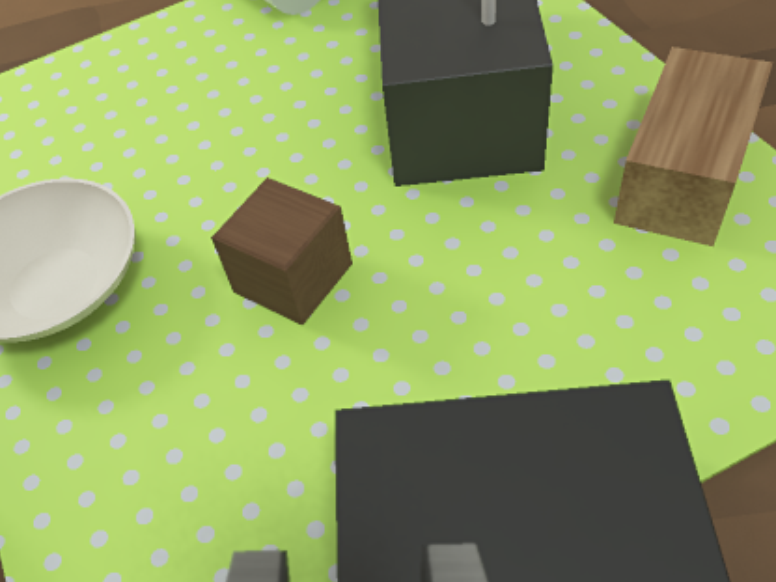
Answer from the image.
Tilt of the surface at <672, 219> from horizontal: 90 degrees
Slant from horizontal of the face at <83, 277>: 0 degrees
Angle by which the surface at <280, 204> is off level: 0 degrees
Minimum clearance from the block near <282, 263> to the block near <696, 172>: 107 millimeters
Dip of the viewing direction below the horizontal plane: 51 degrees
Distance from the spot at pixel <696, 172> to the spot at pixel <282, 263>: 153 millimeters
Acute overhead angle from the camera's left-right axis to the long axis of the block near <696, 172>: 66 degrees
